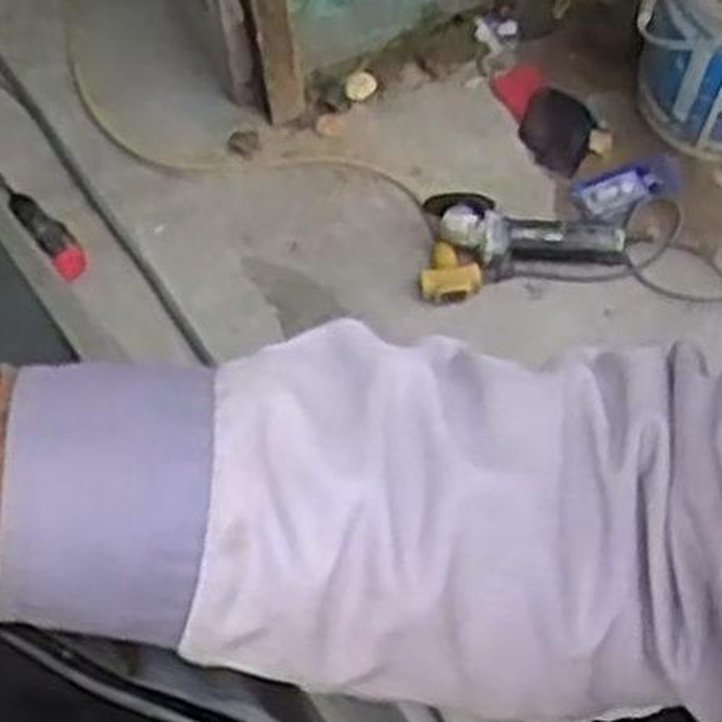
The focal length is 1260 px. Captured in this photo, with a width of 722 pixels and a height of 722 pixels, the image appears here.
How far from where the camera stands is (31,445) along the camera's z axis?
327 mm

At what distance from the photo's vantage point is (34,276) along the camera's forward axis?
3.049 feet

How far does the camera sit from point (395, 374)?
1.181ft

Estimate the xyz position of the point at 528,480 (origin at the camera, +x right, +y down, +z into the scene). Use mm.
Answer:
(46, 33, 346)

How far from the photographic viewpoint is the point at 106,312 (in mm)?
1668

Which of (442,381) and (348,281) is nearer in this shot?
(442,381)

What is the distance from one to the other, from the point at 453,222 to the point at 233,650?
1.35 metres

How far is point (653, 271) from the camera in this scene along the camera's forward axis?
1693mm

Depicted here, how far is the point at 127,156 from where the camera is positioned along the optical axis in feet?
5.90

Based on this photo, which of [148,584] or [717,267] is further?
[717,267]

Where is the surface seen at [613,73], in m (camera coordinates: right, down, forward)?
(0.384, -0.438, 1.887)

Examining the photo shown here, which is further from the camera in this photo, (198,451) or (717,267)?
(717,267)

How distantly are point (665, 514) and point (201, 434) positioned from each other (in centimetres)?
13.1

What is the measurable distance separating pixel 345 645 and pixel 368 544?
0.116 feet

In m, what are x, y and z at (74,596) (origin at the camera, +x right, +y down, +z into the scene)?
(-0.075, 0.062, 0.337)

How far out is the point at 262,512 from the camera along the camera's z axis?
339 mm

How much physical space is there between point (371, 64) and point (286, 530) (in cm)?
158.4

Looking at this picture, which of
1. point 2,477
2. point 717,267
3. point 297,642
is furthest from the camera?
point 717,267

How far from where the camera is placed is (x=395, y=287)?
1.72 m

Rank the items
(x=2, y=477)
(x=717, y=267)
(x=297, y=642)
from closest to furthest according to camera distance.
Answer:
(x=2, y=477) < (x=297, y=642) < (x=717, y=267)

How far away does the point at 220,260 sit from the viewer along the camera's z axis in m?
1.77

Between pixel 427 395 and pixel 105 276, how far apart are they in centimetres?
137.1

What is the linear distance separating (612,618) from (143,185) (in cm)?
150.8
